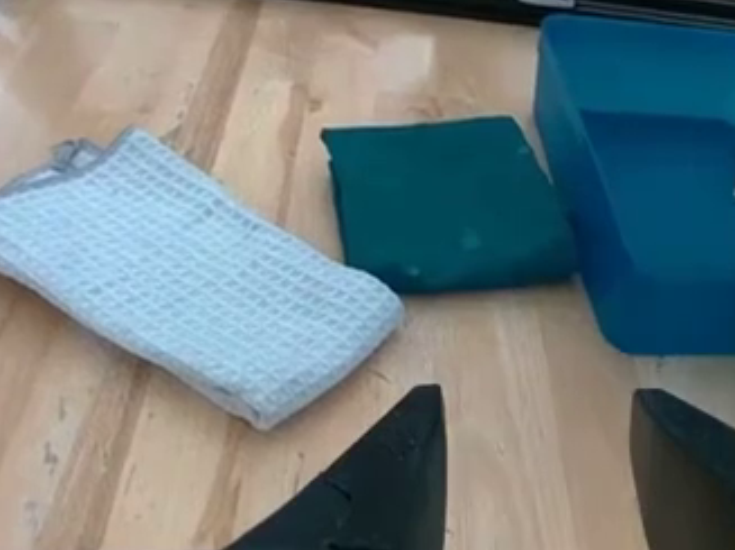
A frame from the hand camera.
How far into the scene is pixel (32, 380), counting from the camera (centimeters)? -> 34 cm or so.
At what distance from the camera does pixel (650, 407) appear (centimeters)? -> Around 9 cm.
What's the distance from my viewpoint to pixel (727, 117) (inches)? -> Roughly 20 in.
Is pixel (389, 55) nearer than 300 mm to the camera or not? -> No.
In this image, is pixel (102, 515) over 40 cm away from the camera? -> No.
